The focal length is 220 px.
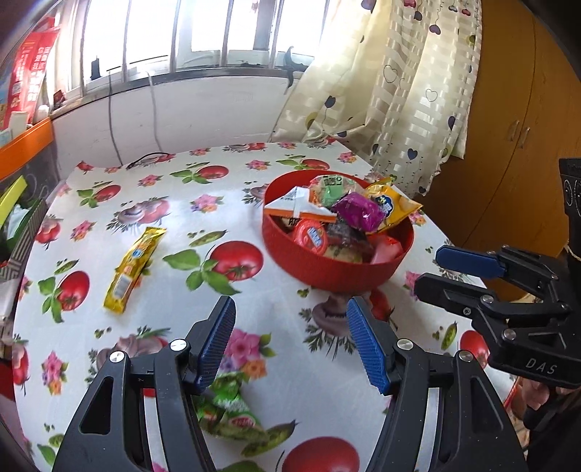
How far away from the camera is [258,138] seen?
2.060ft

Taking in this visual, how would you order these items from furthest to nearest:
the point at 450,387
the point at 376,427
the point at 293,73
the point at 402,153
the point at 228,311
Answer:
the point at 402,153 > the point at 293,73 > the point at 376,427 > the point at 228,311 > the point at 450,387

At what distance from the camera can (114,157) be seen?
0.468 m

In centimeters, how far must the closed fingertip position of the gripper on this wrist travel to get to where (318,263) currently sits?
10.3

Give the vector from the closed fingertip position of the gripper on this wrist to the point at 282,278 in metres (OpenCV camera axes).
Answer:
(-0.008, 0.006, 0.133)

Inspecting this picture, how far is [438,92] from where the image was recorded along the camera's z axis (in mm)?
541

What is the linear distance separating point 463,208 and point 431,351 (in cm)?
89.5

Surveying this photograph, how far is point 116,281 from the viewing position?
19.7cm

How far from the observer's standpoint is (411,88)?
57.8cm

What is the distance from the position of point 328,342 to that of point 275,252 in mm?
122

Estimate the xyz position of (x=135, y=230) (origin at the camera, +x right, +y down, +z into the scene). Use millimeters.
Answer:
(-236, -22, 285)

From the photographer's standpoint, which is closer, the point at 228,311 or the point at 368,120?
the point at 228,311

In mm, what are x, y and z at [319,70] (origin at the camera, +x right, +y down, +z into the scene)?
(83, -473, 469)

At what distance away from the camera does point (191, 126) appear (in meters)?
0.523

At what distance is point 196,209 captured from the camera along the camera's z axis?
0.339 metres

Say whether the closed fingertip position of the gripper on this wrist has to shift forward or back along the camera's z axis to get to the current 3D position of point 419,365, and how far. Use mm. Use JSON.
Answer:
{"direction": "back", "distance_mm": 71}

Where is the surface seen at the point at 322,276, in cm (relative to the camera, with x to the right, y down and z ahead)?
(3.7, 3.5, 23.9)

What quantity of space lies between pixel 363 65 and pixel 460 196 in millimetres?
700

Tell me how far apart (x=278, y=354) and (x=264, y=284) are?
85 millimetres

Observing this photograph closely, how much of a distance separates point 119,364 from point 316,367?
0.178 metres

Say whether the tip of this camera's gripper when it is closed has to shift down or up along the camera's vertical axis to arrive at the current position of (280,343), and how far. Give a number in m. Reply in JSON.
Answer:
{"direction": "down", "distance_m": 0.063}

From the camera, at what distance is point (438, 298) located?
0.109 m

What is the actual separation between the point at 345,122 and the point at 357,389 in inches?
27.01

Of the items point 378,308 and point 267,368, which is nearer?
point 267,368

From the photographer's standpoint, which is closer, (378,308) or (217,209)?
(378,308)

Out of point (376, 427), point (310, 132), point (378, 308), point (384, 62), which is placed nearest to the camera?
point (376, 427)

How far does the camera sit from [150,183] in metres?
0.385
